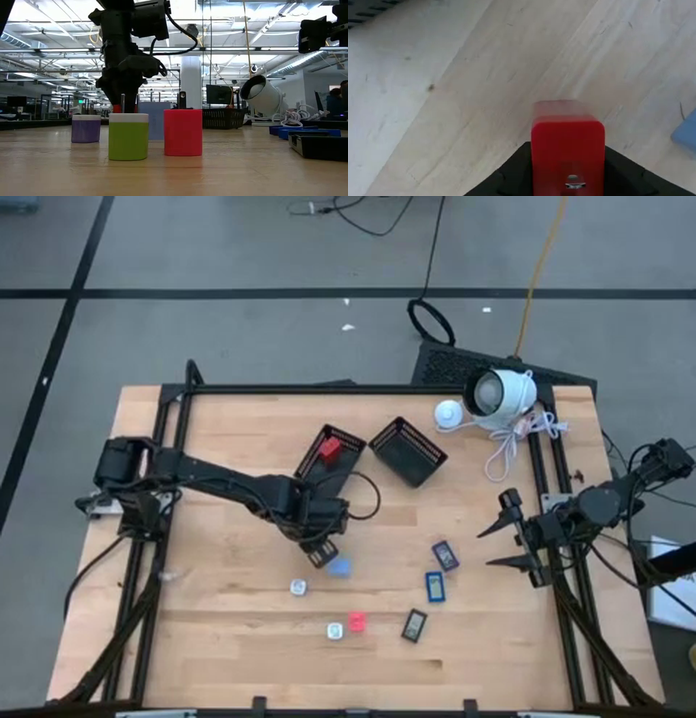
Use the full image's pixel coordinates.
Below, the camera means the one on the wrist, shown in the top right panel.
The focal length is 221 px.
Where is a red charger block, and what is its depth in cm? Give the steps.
Location: (567, 164)
Edges: (532, 165), (604, 165)
Span in the image = 604 - 532 = 72 px
Physical span ~ 2.7 cm
Depth = focal length * physical span / span in the image = 221 * 2.7 / 72 = 8.3 cm
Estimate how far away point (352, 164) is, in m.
0.136
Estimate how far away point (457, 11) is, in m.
0.120
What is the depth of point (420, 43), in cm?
12.3
